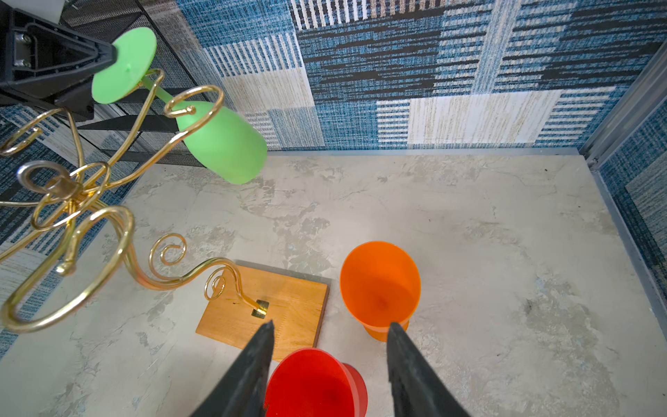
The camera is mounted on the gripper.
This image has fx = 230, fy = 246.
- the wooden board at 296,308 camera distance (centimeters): 38.9
